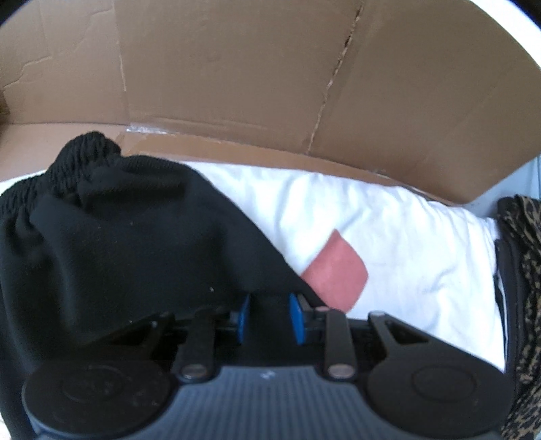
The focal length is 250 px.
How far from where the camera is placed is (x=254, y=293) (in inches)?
6.03

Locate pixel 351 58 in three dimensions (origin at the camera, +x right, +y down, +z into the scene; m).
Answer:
(0.067, -0.149, 0.156)

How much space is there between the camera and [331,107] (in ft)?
0.694

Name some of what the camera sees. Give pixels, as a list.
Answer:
- gathered elastic waistband (84, 153)

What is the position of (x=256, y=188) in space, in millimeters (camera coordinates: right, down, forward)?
(-10, -40, 193)

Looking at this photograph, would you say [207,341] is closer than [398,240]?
Yes

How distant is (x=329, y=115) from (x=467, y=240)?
0.195m

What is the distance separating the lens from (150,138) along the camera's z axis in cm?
22.7

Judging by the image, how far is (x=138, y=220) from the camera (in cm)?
14.2

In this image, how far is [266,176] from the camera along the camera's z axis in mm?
198

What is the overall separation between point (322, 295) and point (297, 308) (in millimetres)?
45

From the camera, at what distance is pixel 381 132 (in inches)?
8.96

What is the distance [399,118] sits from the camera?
204mm

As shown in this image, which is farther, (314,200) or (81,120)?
(81,120)

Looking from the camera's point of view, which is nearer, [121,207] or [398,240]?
[121,207]

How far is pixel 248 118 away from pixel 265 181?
0.297 feet

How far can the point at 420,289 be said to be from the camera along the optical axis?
0.587 ft

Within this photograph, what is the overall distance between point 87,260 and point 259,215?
12.3 centimetres
